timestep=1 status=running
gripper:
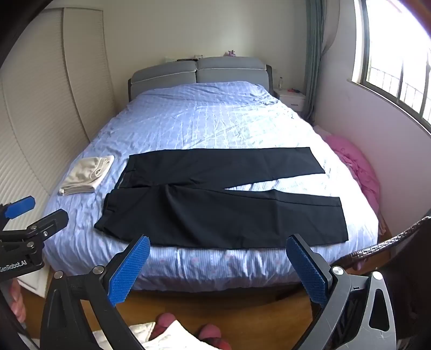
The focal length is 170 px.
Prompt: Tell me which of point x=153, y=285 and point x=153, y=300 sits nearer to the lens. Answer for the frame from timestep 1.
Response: point x=153, y=285

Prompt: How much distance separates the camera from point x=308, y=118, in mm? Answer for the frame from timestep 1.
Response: 1921

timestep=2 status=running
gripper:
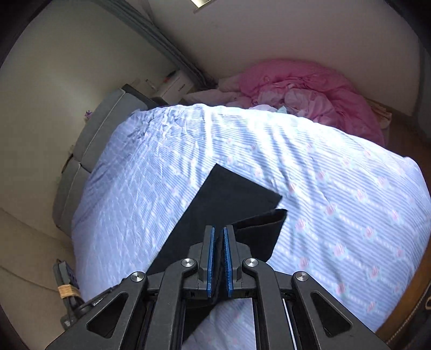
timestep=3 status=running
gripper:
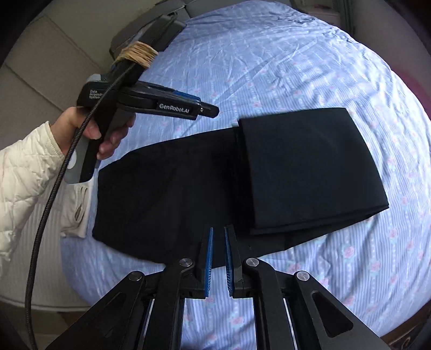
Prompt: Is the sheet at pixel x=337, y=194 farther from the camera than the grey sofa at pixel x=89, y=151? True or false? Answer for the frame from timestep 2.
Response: False.

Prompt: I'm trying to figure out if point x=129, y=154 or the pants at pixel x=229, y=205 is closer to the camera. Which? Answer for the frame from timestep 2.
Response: pants at pixel x=229, y=205

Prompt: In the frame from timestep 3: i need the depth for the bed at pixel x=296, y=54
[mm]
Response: 377

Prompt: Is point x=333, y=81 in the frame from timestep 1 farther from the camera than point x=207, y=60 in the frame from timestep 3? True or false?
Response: True.

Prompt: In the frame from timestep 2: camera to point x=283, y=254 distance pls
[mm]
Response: 252

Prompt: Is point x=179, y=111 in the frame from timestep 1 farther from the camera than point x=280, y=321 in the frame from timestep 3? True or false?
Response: True.

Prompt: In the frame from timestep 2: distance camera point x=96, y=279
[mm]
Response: 601

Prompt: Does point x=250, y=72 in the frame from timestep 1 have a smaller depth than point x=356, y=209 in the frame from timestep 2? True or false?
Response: False.

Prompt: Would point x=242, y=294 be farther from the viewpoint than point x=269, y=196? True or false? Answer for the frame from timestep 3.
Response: False.

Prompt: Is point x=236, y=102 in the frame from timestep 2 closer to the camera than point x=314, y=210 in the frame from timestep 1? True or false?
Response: False.

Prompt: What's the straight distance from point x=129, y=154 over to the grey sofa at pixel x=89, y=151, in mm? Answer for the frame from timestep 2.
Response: 843

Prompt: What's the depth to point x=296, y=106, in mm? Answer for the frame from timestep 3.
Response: 320

